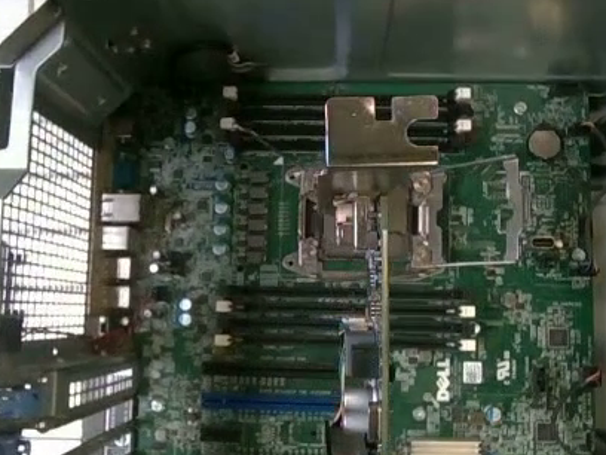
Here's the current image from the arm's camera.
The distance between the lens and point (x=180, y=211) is 38 centimetres.
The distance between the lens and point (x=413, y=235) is 37 centimetres.
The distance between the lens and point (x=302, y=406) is 36 centimetres.
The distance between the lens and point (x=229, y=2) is 29 centimetres.
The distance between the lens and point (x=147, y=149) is 39 centimetres.
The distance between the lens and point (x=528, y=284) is 36 centimetres.
